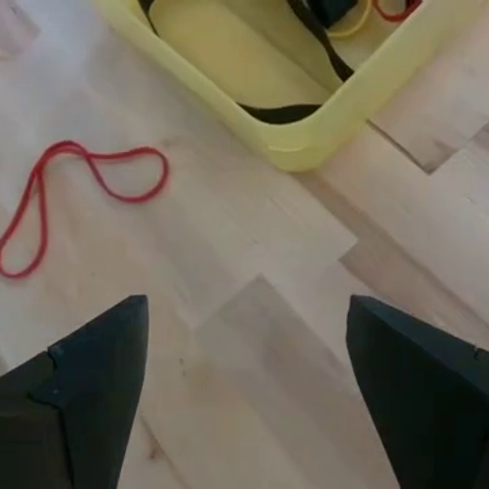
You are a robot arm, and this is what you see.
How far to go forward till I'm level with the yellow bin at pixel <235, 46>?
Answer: 171 millimetres.
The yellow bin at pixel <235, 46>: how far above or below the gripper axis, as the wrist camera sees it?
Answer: 72 millimetres up.
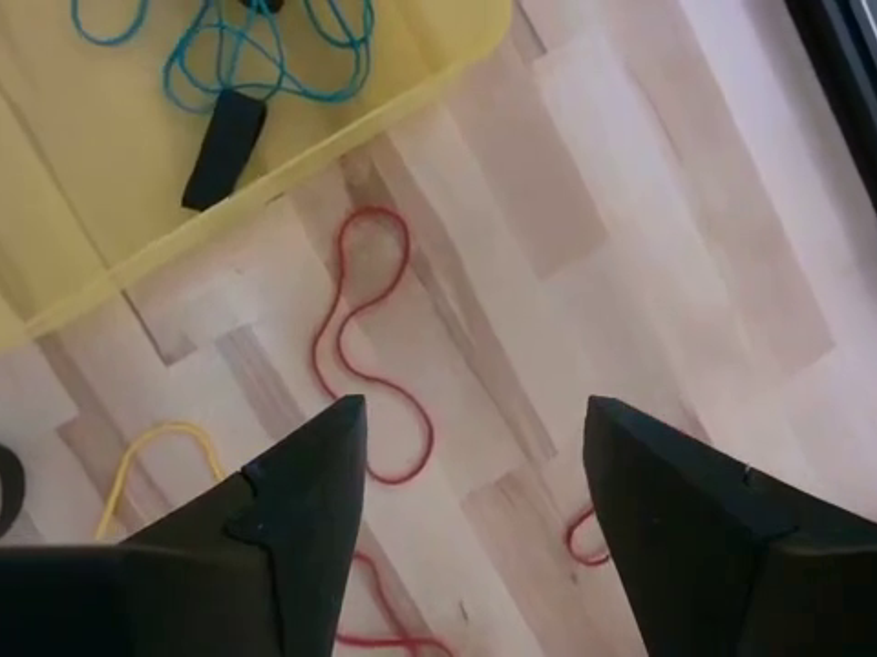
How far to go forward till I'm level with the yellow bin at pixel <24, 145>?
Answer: 177 millimetres.
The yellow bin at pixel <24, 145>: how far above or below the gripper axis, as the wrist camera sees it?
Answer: 40 millimetres up.
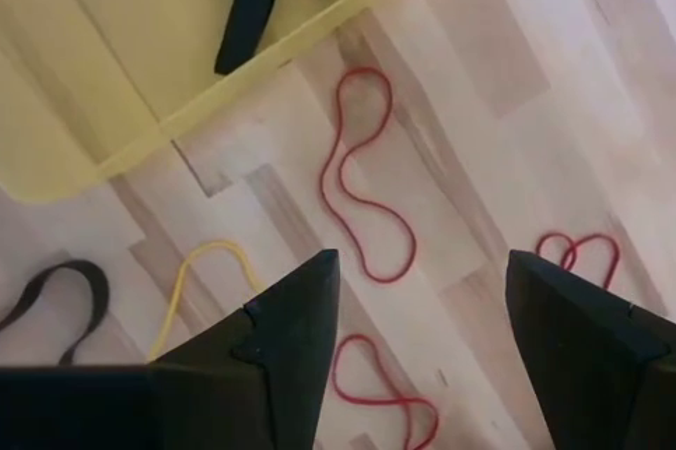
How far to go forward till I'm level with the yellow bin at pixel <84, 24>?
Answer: 179 millimetres.
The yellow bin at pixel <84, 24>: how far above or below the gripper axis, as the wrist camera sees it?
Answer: 58 millimetres up.
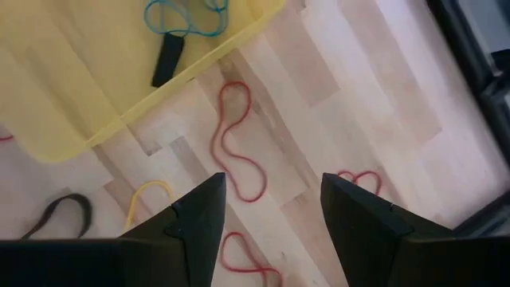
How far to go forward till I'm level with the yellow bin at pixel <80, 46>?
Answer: 182 millimetres.
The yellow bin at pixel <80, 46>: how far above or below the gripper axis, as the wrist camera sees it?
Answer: 56 millimetres up.
